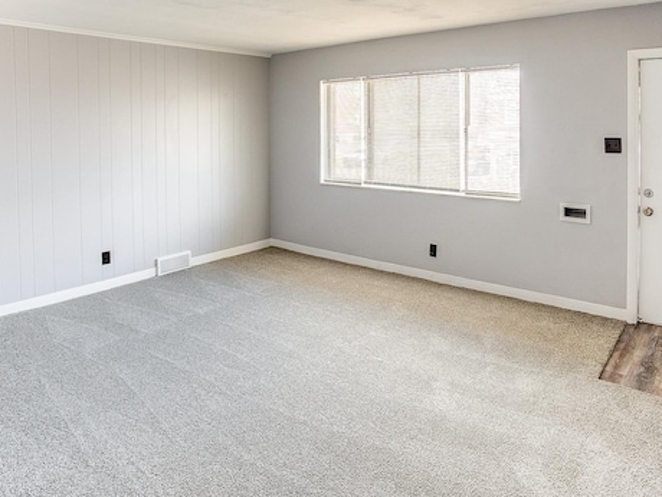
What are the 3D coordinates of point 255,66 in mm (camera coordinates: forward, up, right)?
(6974, 2102, -864)

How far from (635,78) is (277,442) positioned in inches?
142

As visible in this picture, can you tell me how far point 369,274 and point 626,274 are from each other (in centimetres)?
252

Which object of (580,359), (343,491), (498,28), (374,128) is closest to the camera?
(343,491)

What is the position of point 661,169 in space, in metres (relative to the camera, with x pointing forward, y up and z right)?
(4.20, 0.59, 2.44)

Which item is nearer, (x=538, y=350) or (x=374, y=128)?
(x=538, y=350)

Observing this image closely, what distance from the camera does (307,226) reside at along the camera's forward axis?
6.99 m

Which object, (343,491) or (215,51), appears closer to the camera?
(343,491)

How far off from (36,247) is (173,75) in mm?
2165

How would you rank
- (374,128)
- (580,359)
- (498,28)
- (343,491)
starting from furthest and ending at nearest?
(374,128)
(498,28)
(580,359)
(343,491)

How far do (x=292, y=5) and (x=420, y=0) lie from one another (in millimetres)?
897

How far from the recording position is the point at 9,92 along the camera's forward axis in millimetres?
4986

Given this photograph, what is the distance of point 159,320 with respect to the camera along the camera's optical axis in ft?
15.7

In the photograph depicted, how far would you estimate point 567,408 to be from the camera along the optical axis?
3105 mm

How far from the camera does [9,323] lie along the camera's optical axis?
4.82m

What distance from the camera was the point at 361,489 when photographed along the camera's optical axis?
245 centimetres

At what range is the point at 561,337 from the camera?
13.7 feet

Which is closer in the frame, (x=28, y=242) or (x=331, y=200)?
(x=28, y=242)

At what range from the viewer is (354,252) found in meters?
6.51

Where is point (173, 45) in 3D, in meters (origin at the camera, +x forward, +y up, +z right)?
(6.13, 2.04, -1.58)

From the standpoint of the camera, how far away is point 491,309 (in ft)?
16.0

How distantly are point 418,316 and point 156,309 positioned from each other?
2.21m

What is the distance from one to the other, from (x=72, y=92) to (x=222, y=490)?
13.7ft
